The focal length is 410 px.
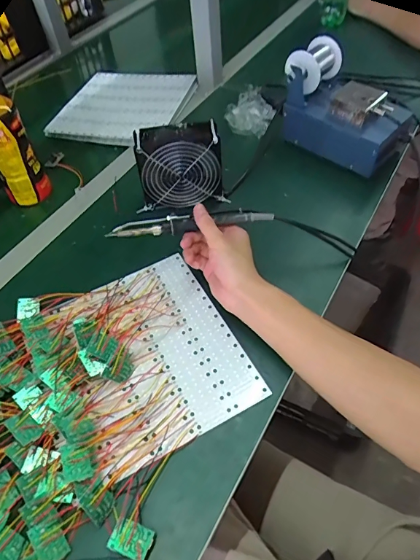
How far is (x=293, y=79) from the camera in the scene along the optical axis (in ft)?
2.106

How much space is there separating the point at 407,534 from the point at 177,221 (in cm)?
47.8

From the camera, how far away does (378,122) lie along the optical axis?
630mm

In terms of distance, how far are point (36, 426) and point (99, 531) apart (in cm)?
12.0

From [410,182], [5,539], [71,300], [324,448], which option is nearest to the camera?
[5,539]

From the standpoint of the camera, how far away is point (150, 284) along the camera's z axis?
558mm

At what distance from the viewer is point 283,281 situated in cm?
63.4

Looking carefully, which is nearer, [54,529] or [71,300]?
[54,529]

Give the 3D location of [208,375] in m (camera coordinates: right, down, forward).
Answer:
(-0.002, 0.109, 0.472)

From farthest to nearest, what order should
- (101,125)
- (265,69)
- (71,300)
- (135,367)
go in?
(265,69)
(101,125)
(71,300)
(135,367)

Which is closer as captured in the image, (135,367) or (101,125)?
(135,367)

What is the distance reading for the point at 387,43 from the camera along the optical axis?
2.950 feet

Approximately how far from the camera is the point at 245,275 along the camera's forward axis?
0.476 metres

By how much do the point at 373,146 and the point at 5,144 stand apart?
546 millimetres

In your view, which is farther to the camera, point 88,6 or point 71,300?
point 88,6

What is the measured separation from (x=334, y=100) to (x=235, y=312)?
396 millimetres

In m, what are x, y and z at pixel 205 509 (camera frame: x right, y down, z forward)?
(-0.004, 0.220, 0.394)

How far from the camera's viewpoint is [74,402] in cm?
44.7

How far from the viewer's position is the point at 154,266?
0.573 meters

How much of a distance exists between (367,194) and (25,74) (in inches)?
33.23

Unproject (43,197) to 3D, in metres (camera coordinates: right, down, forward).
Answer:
(-0.277, -0.138, 0.683)

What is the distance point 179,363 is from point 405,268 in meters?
1.139

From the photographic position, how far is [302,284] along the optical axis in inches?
24.62
